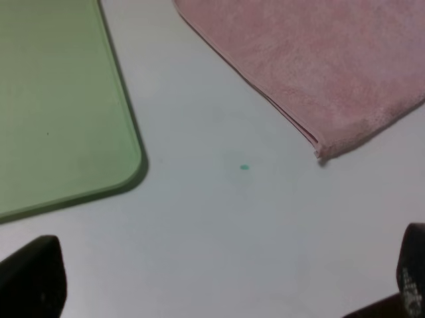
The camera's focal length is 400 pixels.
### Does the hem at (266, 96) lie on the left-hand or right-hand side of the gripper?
My answer: right.

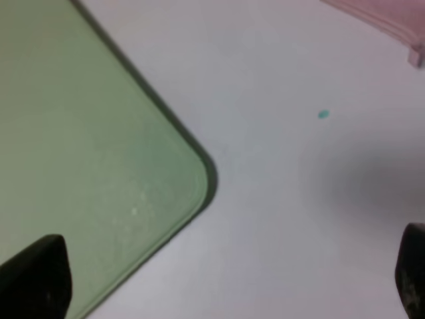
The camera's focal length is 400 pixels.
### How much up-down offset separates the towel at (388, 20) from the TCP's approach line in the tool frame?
Should be 0.054 m up.

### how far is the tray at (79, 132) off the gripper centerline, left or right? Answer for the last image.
Around 0.125 m to the left.

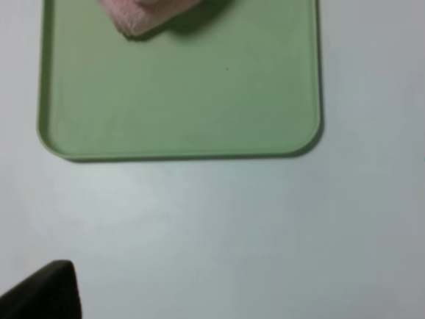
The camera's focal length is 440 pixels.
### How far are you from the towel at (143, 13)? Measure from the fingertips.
0.355 m.

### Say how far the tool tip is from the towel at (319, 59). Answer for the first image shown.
Roughly 0.420 m.

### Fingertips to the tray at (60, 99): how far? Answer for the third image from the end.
About 0.378 m.

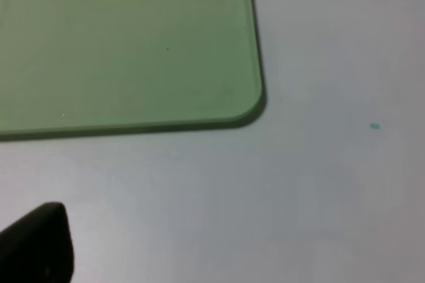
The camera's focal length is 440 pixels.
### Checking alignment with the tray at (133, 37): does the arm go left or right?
Should be left.

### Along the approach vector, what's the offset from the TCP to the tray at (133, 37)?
0.333 m ahead.

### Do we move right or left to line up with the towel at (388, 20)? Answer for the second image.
Right, no doubt.

